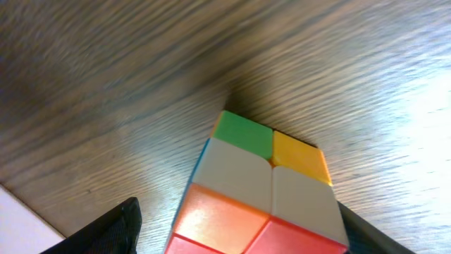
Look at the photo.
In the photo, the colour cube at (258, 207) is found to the right of the gripper.
